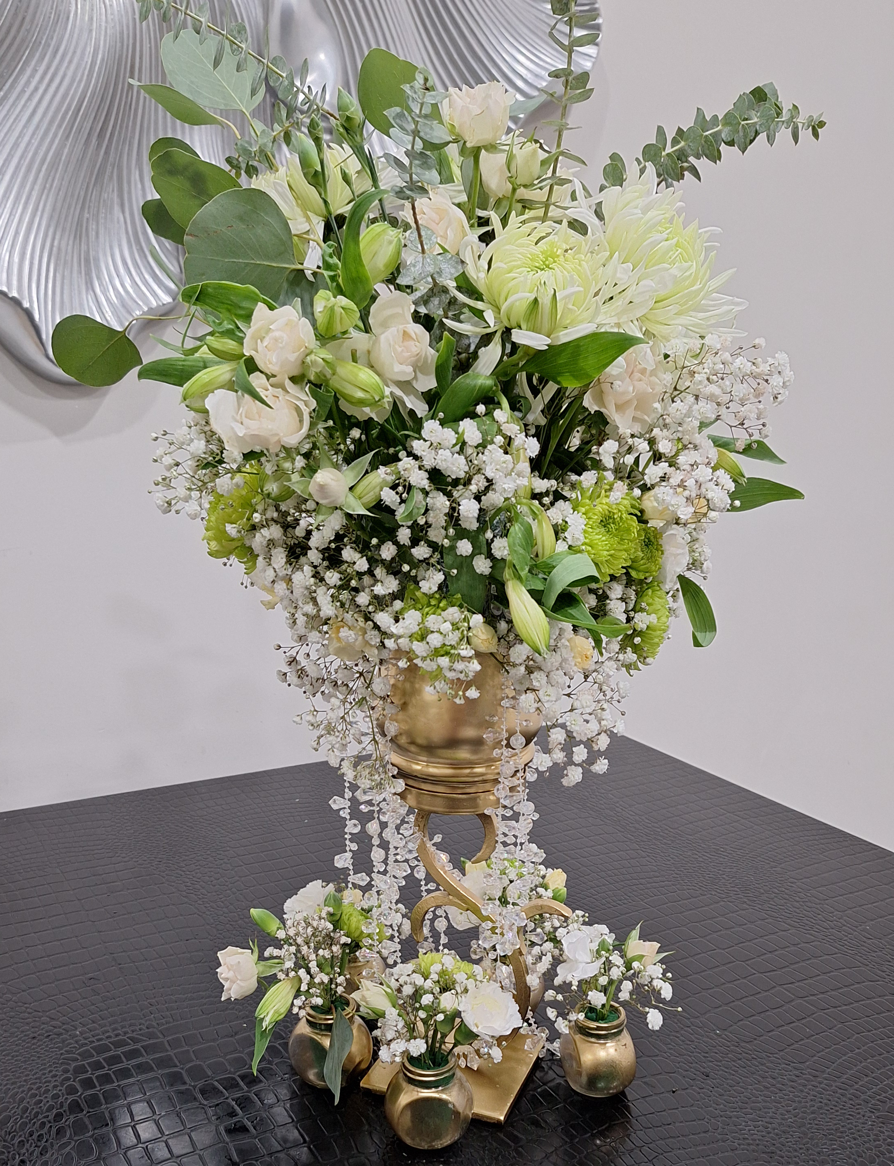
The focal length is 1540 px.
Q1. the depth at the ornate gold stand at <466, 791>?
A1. 1123 millimeters

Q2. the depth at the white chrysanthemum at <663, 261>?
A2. 1031 millimeters

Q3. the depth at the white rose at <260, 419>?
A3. 963 millimeters

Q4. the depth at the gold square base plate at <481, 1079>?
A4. 1140 millimeters

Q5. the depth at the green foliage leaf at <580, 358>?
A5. 1005 millimeters

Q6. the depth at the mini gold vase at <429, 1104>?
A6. 1051 millimeters

